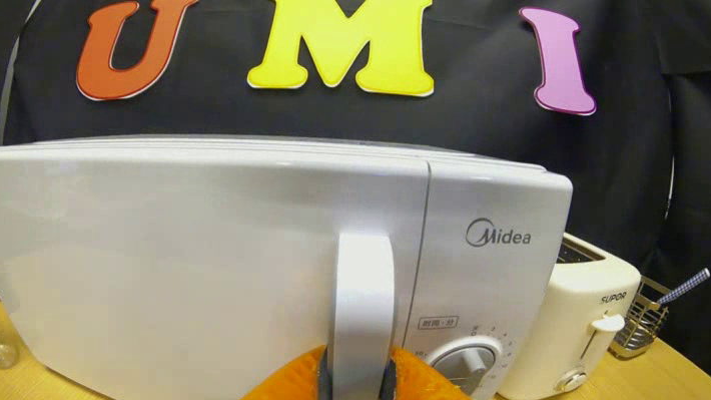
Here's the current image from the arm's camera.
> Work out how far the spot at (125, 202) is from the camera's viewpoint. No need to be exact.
It's roughly 11 cm from the lens.
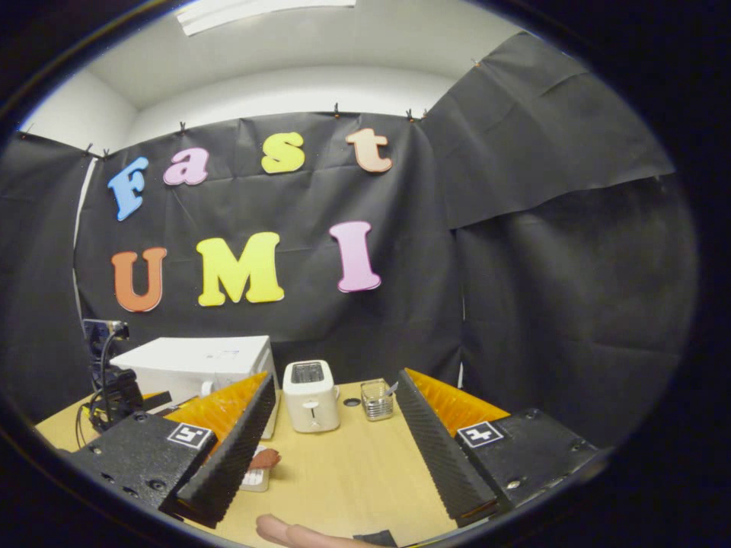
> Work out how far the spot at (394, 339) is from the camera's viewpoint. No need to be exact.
It's roughly 97 cm from the lens.
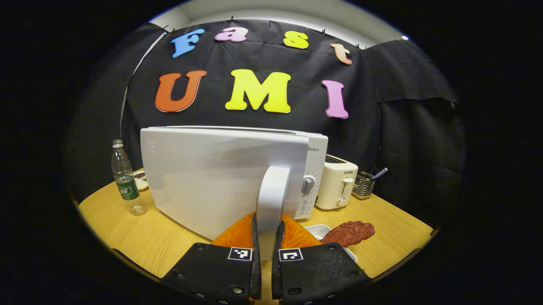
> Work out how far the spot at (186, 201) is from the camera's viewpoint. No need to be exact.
It's roughly 15 cm from the lens.
